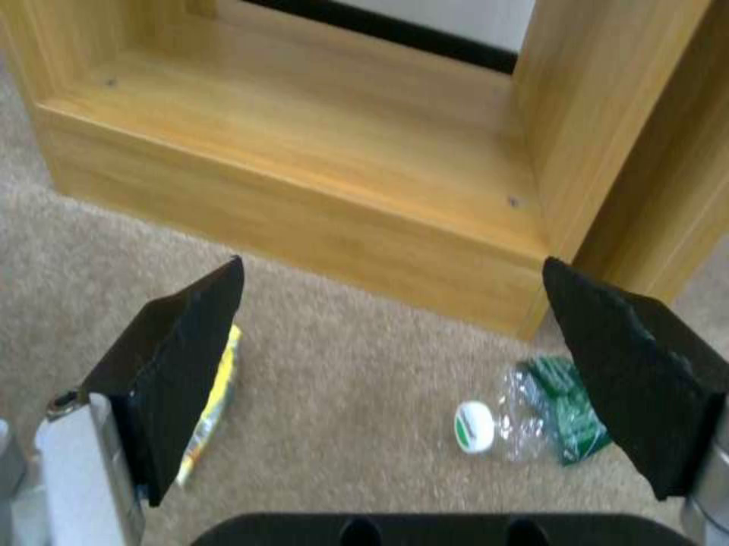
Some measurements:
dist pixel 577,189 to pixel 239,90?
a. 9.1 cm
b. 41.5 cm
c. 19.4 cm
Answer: b. 41.5 cm
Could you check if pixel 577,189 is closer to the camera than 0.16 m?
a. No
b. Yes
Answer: a. No
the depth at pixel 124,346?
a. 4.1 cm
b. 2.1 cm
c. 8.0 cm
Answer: c. 8.0 cm
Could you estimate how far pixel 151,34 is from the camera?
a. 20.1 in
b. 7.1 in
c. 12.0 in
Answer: a. 20.1 in
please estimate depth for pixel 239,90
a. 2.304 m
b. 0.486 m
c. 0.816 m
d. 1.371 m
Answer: b. 0.486 m
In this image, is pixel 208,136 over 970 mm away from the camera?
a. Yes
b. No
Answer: b. No
